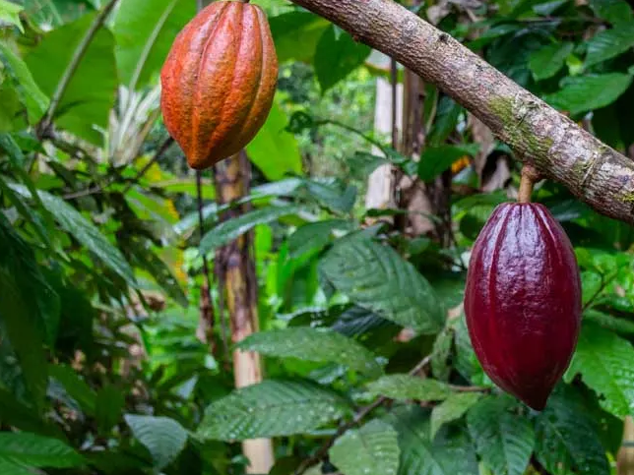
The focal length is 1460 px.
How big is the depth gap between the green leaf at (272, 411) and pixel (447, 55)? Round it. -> 0.8m.
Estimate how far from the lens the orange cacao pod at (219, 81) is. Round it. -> 1.1m.
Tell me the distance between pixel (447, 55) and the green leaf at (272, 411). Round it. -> 0.9m.
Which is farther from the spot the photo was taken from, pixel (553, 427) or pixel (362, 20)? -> Pixel (553, 427).
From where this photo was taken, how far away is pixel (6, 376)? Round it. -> 2.2m.
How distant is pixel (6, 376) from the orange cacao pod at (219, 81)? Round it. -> 1.2m.
